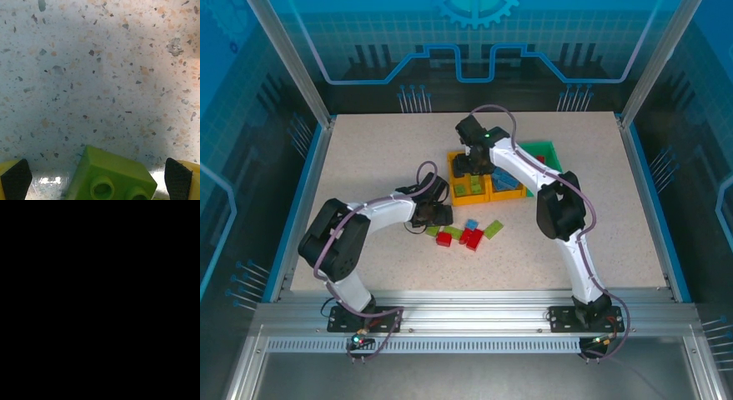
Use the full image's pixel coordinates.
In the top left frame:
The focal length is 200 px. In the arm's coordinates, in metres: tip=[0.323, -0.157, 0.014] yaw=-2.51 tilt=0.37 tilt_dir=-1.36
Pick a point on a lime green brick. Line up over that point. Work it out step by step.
Lime green brick: pixel (107, 189)
Where the gripper would land: (97, 169)
Gap right in the image ≈ 0.002 m
Gap up in the image ≈ 0.000 m
Image right, in the arm's axes = (cos(yaw), sin(yaw)) = (cos(-2.51), sin(-2.51)) = (-0.807, -0.590)
Image up, in the arm's axes = (-sin(yaw), cos(yaw)) = (0.590, -0.807)
Move = gap right · image right + gap up · image up = 0.002 · (-0.807, -0.590) + 0.000 · (0.590, -0.807) = (-0.002, -0.001) m
Target = tip + move = (0.323, -0.157) + (-0.002, -0.001) = (0.321, -0.158) m
Length of the move = √((-0.002)² + (-0.001)²) = 0.002 m
Lined up before moving (within 0.02 m)? 0.002 < 0.02, so yes
